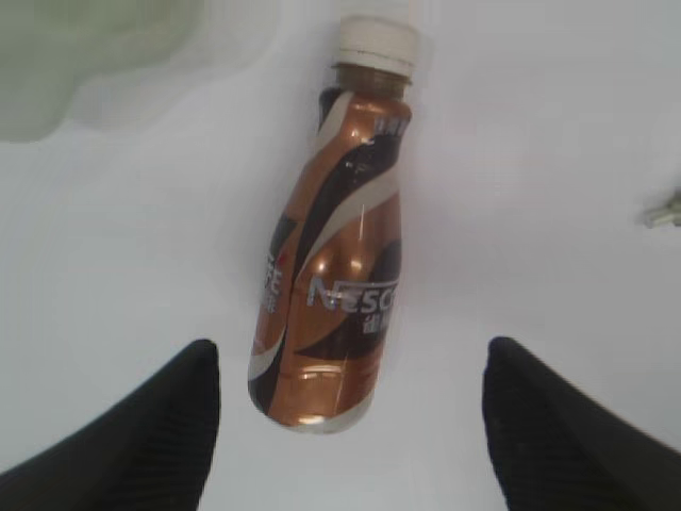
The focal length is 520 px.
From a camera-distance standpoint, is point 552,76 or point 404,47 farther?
point 552,76

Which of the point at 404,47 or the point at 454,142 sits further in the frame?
the point at 454,142

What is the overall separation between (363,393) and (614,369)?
12.9 centimetres

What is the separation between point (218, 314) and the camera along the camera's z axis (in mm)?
273

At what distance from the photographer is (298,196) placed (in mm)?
211

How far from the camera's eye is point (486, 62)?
22.6cm

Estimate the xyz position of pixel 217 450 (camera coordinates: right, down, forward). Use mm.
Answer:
(-70, 119, 296)

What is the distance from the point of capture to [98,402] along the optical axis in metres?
0.30

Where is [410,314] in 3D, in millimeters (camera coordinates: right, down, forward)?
(34, 38, 261)

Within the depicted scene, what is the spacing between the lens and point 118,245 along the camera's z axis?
269 mm

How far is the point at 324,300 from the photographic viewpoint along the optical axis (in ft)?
0.66

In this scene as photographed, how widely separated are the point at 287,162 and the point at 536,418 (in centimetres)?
18.0

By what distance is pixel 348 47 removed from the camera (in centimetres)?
19.9

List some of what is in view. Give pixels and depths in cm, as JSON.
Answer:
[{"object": "coffee", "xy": [332, 228], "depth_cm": 19.9}]

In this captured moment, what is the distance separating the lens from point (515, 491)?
101 millimetres

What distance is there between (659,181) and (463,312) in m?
0.10

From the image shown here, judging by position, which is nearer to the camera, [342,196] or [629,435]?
[629,435]

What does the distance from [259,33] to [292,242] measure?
98mm
